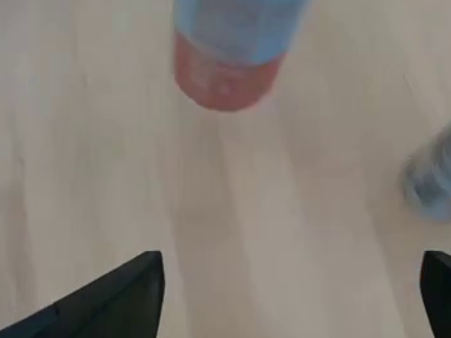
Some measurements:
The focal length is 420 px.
### The held can at column 230, row 34 sideways from the fingers: how far?
It comes to 0.022 meters left.

### How far is the held can at column 230, row 34 beyond where the jaws currently end, along the gripper axis?
0.114 meters from the fingertips.

